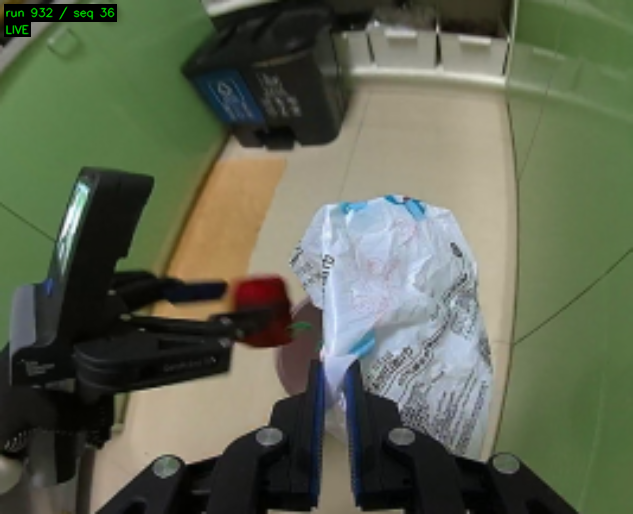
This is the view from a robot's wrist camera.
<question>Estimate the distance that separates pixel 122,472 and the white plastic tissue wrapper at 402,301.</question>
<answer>Roughly 102.6 cm</answer>
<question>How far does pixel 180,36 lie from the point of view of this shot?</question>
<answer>Roughly 77.0 cm</answer>
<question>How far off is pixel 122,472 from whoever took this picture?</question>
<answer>Roughly 69.7 cm</answer>
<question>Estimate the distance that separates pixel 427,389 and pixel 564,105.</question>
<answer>Roughly 50.7 cm</answer>
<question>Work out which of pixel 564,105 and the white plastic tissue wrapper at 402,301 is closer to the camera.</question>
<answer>The white plastic tissue wrapper at 402,301</answer>
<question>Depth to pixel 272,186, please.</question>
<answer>Roughly 96.3 cm</answer>
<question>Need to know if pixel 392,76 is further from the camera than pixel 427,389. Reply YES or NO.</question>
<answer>YES</answer>
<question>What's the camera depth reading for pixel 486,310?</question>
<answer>Roughly 64.2 cm</answer>
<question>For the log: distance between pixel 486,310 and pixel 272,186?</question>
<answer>Roughly 66.9 cm</answer>
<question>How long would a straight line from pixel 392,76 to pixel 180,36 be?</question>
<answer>Roughly 68.1 cm</answer>
